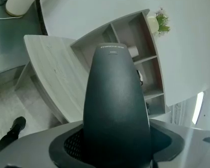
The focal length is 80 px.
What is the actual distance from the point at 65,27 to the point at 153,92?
3.370 ft

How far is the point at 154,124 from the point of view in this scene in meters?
0.072

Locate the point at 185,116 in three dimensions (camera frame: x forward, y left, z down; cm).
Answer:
(192.6, -319.7, 141.1)

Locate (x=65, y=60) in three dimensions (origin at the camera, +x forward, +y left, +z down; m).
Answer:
(0.453, 0.250, -0.145)

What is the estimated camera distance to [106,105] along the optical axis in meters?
0.083

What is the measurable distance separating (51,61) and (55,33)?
574mm

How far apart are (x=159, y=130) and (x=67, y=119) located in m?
0.391

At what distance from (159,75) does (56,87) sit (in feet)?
2.198

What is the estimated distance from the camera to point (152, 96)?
53.2 cm

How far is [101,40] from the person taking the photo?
0.580 m

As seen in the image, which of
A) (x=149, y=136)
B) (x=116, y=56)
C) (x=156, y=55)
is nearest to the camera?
(x=149, y=136)

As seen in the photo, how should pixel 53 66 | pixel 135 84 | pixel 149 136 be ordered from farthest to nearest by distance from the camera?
pixel 53 66 → pixel 135 84 → pixel 149 136

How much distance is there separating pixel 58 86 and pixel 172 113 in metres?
3.904

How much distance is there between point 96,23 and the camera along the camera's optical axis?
0.549 metres

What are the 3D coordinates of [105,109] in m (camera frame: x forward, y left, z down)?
(0.081, 0.000, 0.028)

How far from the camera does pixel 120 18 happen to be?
0.369 metres

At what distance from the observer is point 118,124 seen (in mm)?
72

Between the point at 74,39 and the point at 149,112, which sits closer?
the point at 74,39

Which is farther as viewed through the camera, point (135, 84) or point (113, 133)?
point (135, 84)

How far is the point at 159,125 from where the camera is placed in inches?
2.63

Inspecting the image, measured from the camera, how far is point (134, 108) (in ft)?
0.257

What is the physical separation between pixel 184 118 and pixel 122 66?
157.93 inches

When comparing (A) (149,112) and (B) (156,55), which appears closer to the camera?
(B) (156,55)
